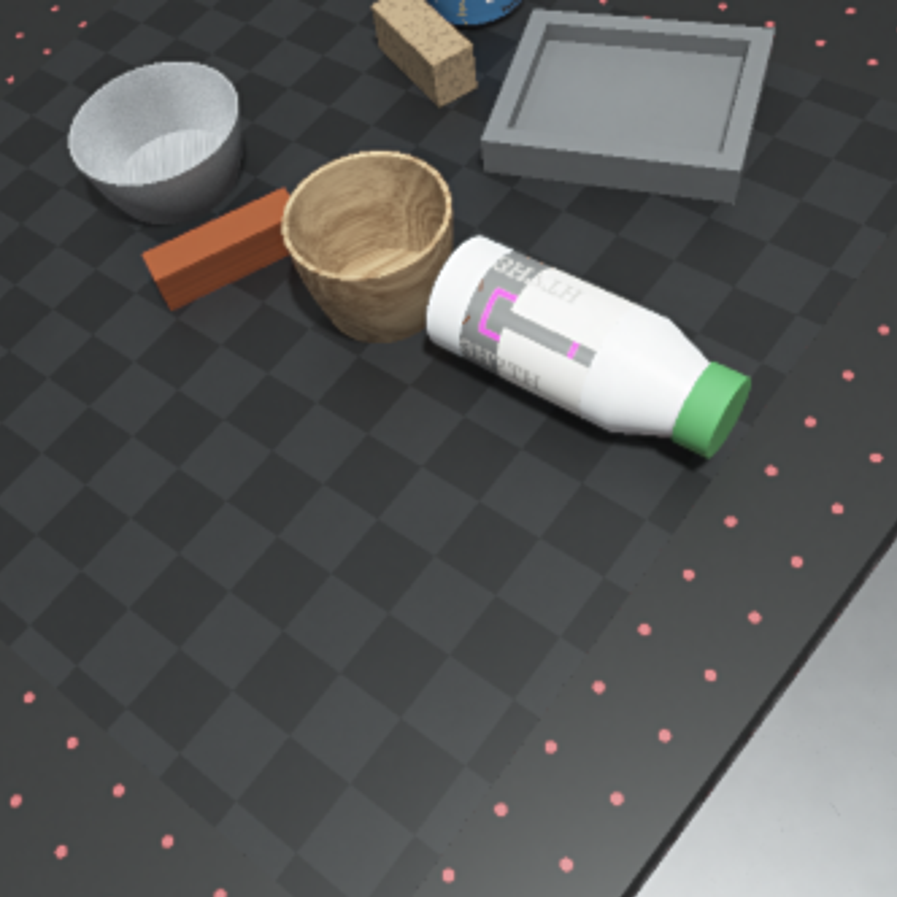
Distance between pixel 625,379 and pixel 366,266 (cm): 14cm
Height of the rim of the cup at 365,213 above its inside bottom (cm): 5cm
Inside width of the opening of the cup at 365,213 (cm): 6cm
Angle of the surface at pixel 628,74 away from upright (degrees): 90 degrees
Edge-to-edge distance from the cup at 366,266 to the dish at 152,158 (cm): 6cm
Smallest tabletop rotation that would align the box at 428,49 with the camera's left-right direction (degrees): 58 degrees
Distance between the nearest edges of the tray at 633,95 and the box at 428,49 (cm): 2cm
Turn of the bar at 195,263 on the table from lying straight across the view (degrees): 28 degrees
